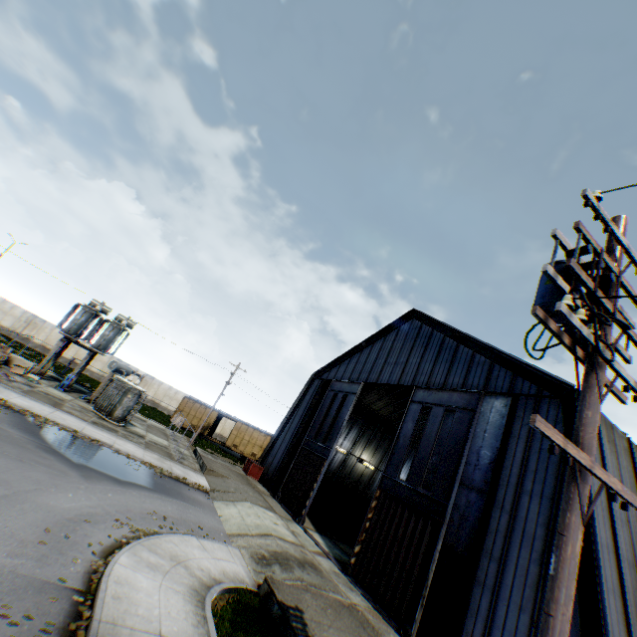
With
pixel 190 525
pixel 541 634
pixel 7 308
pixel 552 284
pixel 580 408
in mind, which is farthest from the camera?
pixel 7 308

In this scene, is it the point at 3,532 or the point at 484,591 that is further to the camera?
the point at 484,591

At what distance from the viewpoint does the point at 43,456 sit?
42.5 feet

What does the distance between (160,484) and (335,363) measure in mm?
17512

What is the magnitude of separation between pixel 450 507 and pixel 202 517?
11.6m

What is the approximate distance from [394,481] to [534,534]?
6.90 metres

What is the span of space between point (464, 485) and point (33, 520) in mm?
15319

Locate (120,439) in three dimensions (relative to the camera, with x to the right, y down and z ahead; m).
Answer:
(-12.74, 7.80, 20.53)

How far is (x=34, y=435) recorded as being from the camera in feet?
47.6

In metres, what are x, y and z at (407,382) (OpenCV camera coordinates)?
(5.83, 4.20, 20.84)

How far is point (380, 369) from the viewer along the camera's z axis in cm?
2409

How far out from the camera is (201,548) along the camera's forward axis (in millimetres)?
11883

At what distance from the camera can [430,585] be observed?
12758mm

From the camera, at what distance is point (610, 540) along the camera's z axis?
10.2 m

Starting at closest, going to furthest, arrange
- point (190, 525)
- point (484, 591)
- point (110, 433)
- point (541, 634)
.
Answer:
point (541, 634)
point (484, 591)
point (190, 525)
point (110, 433)

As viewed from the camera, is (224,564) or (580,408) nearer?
(580,408)

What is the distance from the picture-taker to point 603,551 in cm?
975

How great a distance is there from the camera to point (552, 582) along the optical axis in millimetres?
3189

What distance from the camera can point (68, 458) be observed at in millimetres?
14031

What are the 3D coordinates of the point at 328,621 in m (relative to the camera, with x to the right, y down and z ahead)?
(0.34, 9.89, 10.39)

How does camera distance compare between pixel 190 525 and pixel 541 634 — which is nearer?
pixel 541 634

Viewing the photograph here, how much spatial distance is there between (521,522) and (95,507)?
15277 mm

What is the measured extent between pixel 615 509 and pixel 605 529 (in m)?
1.38
